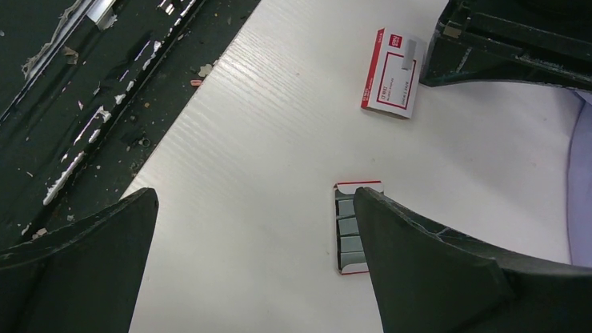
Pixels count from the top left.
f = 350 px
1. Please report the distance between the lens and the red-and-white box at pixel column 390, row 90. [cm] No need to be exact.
28cm.
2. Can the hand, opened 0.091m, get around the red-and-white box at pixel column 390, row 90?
yep
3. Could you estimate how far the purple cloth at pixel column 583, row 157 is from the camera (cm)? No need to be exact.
Looks like 30cm.
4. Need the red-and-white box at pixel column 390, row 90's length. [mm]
It measures roughly 68mm.
